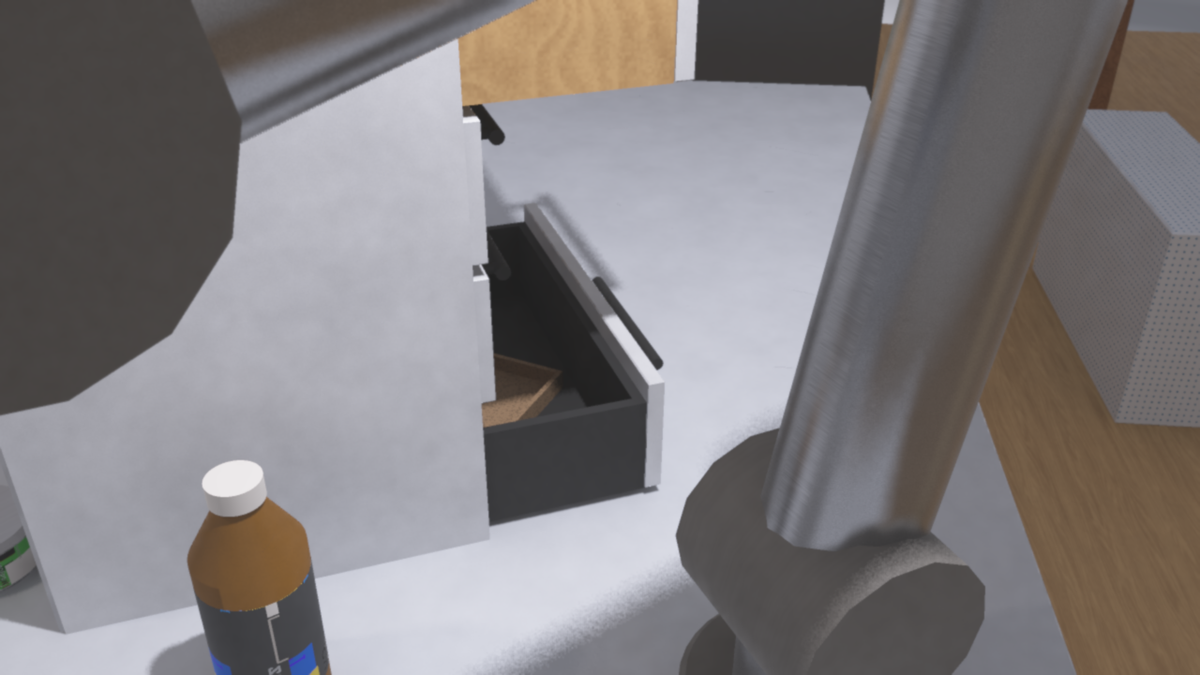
Question: Please give distance of the bottle at [255, 580] from the spot at pixel [299, 480]. Report lengths in inches. Answer in JSON.
Answer: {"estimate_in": 5}

Question: So how far away from us is the bottle at [255, 580] in this picture, in inches? Answer in JSON.
Answer: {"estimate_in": 22}

Question: Depth reading at the spot at pixel [308, 356], in inches? Answer in JSON.
Answer: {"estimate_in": 25}

